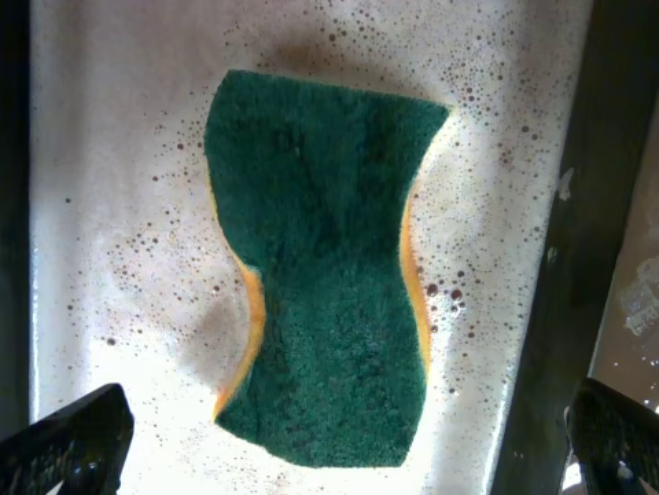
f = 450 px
what depth is the green yellow-edged sponge at x=323, y=268 at
(in m) Leave out the unit.
0.126
Can you tell how far pixel x=339, y=362 is from the camera, in m? Leave out the unit.
0.132
How far back from the lens is the whitish sponge tray at x=118, y=206, in m? Leave out the unit.
0.155
distance camera pixel x=489, y=248
(in m) Leave out the unit.
0.150
In this picture, how far from the camera is pixel x=21, y=444, in m? Leave out the unit.
0.070
